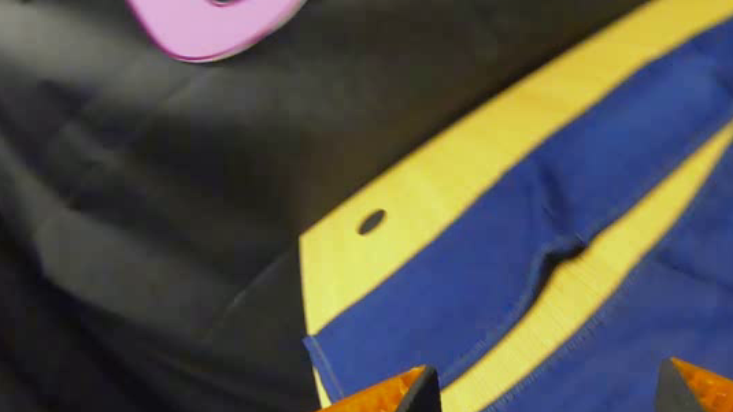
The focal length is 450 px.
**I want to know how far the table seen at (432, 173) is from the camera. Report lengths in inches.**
25.8 inches

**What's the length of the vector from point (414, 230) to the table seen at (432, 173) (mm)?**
135 millimeters

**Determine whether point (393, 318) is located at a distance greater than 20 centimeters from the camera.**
Yep

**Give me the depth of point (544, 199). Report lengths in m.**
0.406 meters

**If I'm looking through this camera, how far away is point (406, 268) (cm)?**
46.2 centimeters

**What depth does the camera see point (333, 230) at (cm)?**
71.5 centimeters

